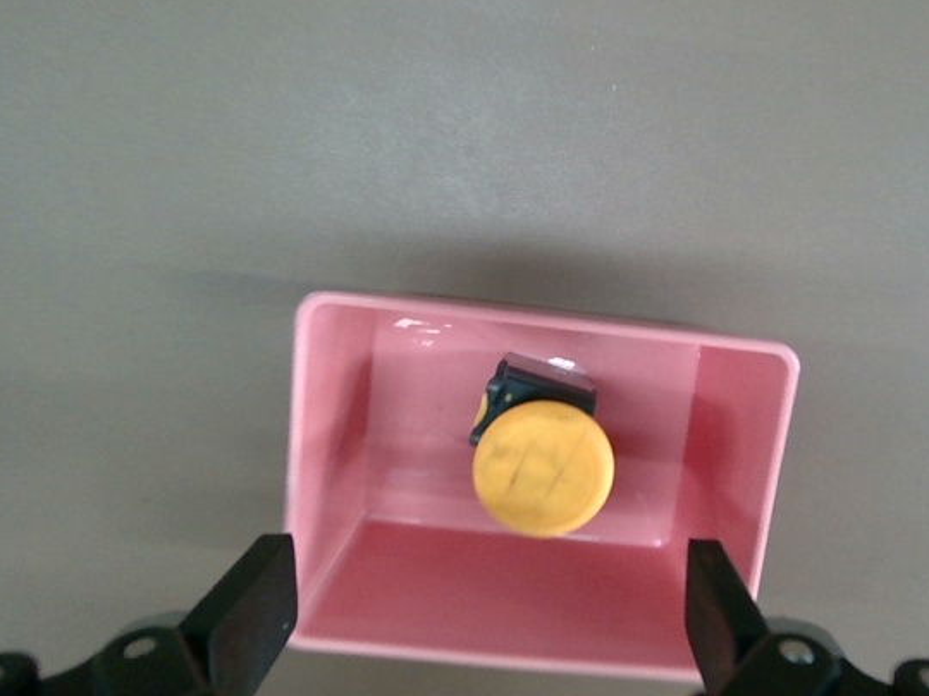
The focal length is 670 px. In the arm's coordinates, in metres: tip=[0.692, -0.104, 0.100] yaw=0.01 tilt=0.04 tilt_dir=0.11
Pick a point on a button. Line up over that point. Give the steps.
Button: at (541, 466)
Spot straight below the gripper: (498, 520)
Gap right in the image: about 0.012 m
Gap up in the image: about 0.016 m
Image right, in the arm's axes = (cos(yaw), sin(yaw)) = (cos(0.01), sin(0.01)) = (1.000, 0.010)
Image up, in the arm's axes = (-sin(yaw), cos(yaw)) = (-0.010, 1.000)
Move = gap right * image right + gap up * image up = 0.012 * (1.000, 0.010) + 0.016 * (-0.010, 1.000) = (0.012, 0.016) m
Goal = tip + move = (0.692, -0.104) + (0.012, 0.016) = (0.704, -0.088) m
Distance to move = sqrt(0.012^2 + 0.016^2) = 0.02000 m
Already lined up (within 0.02 m)? 0.02000 >= 0.02, so no
